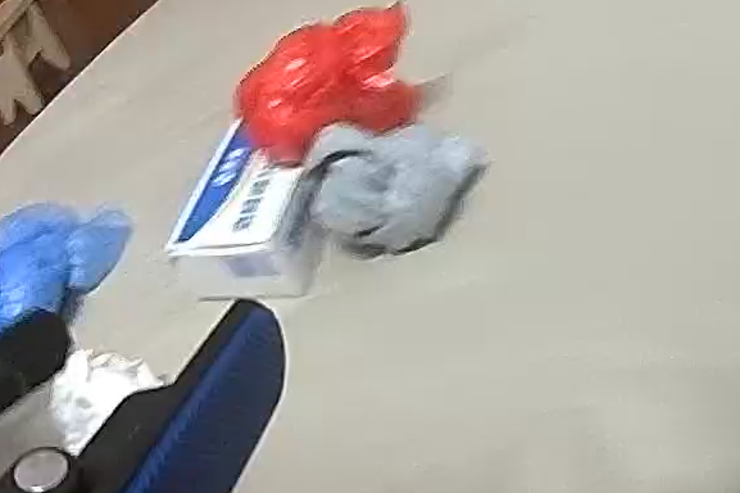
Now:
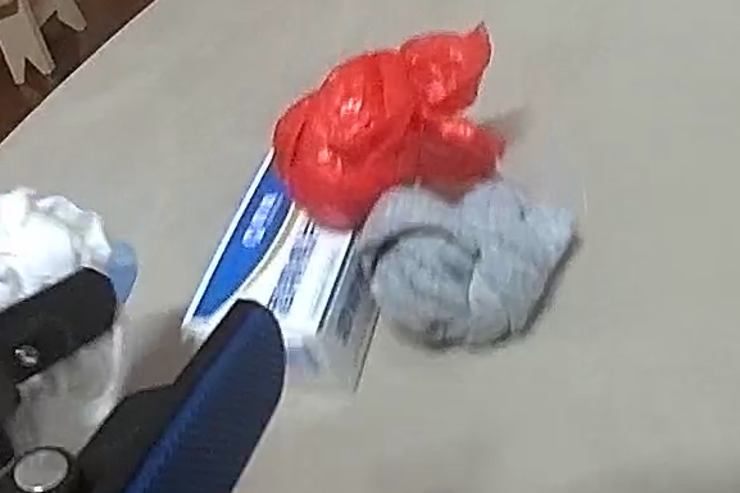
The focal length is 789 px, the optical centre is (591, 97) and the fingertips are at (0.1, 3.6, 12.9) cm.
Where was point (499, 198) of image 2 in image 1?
[416, 134]
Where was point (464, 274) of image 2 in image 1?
[382, 187]
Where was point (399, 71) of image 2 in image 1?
[333, 38]
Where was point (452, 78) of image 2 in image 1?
[375, 42]
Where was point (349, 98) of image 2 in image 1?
[292, 59]
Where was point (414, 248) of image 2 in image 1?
[343, 167]
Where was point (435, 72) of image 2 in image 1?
[362, 38]
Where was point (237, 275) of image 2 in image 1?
[211, 208]
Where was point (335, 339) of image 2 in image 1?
[287, 248]
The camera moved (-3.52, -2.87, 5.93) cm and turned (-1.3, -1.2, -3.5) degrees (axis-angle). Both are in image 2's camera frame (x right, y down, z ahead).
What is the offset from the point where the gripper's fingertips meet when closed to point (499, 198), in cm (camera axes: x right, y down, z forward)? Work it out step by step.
In image 1: (416, 134)
Lens distortion: small
With the camera's turn undone = (416, 134) rotated by (1.3, 1.2, 3.5) degrees = (432, 106)
Disparity in y = 106 - 198 = -92 px
Pixels from centre = 106 - 97 = 9 px
Depth = (focal length * move down - pixels from centre * move ahead) / disparity = (789 * (-2.87) - 9 * 5.93) / (-92) = (-2264.43 - 53.37) / (-92) = -2317.8 / (-92) = 25.2 cm
Right of the camera = (x - centre x) * depth / focal length = (499 - 591) * 25.2 / 789 = -2.9 cm
Down from the camera = (y - centre y) * depth / focal length = (198 - 97) * 25.2 / 789 = 3.2 cm
Offset = (right, down, depth) - fingertips = (-2.9, 3.2, 25.2) - (0.1, 3.6, 12.9) = (-3.0, -0.4, 12.3) cm
Between the fingers? no
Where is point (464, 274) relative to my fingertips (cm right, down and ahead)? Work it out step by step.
In image 1: (382, 187)
Lens distortion: small
With the camera's turn undone = (382, 187) rotated by (1.3, 1.2, 3.5) degrees = (395, 156)
Disparity in y = 156 - 274 = -118 px
Pixels from centre = 156 - 97 = 59 px
Depth = (focal length * move down - pixels from centre * move ahead) / disparity = (789 * (-2.87) - 59 * 5.93) / (-118) = (-2264.43 - 349.87) / (-118) = -2614.3 / (-118) = 22.2 cm
Right of the camera: about -3.7 cm
Down from the camera: about 5.1 cm
Offset = (right, down, depth) - fingertips = (-3.7, 5.1, 22.2) - (0.1, 3.6, 12.9) = (-3.8, 1.5, 9.3) cm
Between the fingers? no
